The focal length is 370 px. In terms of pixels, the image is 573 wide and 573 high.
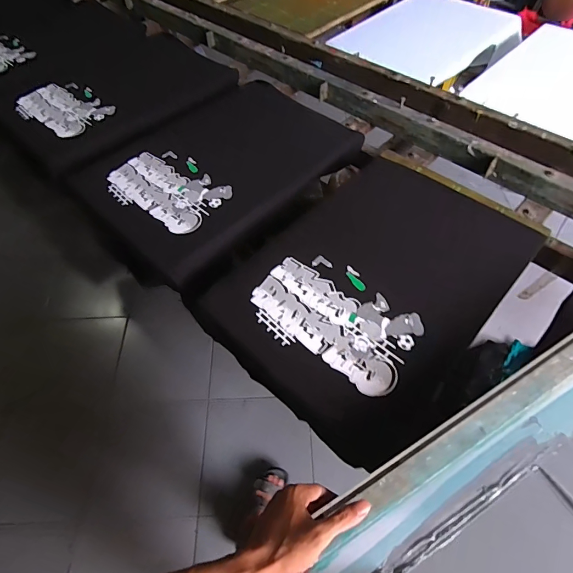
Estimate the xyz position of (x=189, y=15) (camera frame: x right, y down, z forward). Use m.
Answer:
(-0.365, -1.022, 1.393)

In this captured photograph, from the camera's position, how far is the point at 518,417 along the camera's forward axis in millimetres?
487

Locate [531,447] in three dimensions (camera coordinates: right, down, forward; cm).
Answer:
(31.5, 20.8, 47.6)

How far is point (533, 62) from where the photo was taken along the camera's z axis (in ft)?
4.000

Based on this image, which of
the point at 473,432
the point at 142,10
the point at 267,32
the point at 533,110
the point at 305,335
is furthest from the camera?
the point at 142,10

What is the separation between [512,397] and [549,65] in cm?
126.6

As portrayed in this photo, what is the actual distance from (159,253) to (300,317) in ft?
1.112

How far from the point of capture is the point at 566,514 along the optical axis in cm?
43.8

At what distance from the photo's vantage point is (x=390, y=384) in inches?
22.73

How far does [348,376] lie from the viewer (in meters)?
0.584

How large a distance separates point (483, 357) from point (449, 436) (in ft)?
2.690

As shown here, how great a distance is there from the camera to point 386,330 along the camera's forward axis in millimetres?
630

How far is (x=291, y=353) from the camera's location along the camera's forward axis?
61.7 centimetres

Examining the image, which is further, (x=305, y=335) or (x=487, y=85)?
(x=487, y=85)

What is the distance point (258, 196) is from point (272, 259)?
7.54 inches

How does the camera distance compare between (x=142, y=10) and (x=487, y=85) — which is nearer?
(x=487, y=85)

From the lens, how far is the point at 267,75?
1214mm

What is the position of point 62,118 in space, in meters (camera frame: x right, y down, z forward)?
(-0.636, -0.478, 1.050)

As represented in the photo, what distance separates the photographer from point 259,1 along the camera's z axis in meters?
1.547

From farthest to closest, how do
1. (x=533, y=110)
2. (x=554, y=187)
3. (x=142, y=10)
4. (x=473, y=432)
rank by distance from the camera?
1. (x=142, y=10)
2. (x=533, y=110)
3. (x=554, y=187)
4. (x=473, y=432)

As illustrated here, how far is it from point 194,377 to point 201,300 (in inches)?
46.38

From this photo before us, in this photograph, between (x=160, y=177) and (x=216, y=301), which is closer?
(x=216, y=301)

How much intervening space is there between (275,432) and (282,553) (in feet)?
3.829
